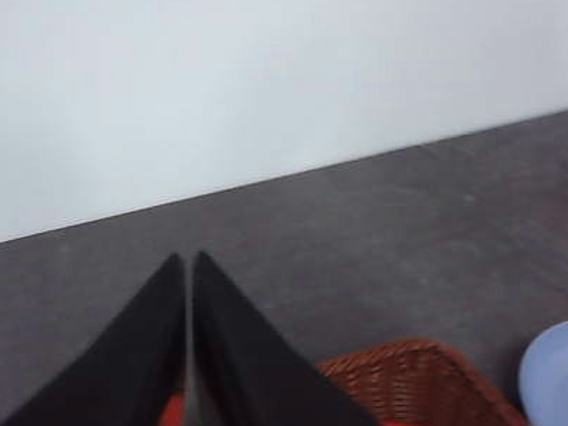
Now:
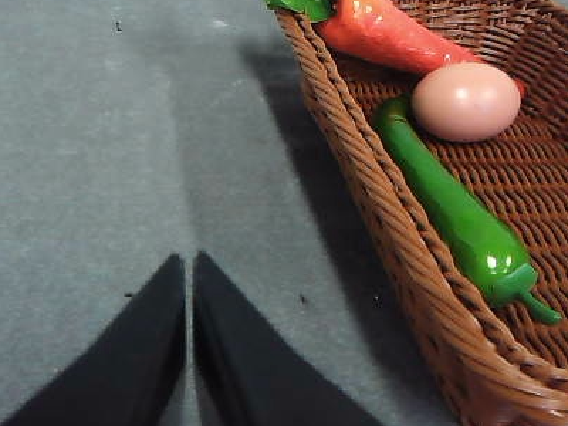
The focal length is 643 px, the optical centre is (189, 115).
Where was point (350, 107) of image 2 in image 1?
out of view
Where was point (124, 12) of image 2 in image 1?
hidden
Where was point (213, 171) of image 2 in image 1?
out of view
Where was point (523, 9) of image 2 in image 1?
[421, 356]
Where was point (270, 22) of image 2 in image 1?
hidden
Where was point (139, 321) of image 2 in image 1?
on the gripper
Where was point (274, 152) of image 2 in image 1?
out of view
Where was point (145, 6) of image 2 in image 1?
hidden
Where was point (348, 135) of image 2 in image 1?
out of view
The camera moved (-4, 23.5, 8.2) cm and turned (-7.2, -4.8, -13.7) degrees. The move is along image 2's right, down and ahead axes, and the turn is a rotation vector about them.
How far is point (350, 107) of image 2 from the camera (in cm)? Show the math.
Same point in image 1: out of view, so can't triangulate
Depth by eye ≈ 29.0 cm
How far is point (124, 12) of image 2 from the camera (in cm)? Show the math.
Same point in image 1: hidden, so can't triangulate
Depth by eye ≈ 50.3 cm
